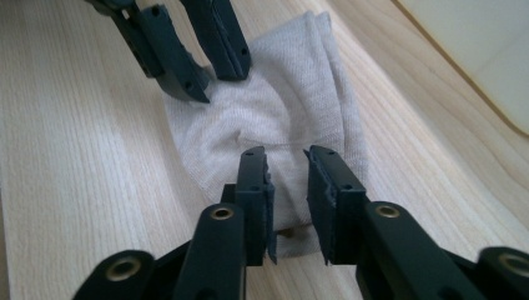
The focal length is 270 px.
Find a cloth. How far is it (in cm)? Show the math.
Pixel: (285, 110)
Edges: (249, 73), (306, 253)
Size in the image = sqrt((306 - 249)^2 + (253 - 73)^2) = 189 px
Physical size ≈ 7.9 cm
Distance from the camera = focal length * physical size / size in the image = 270 * 7.9 / 189 = 11.3 cm
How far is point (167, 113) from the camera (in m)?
0.11
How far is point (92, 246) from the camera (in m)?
0.12
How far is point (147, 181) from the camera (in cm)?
12.8
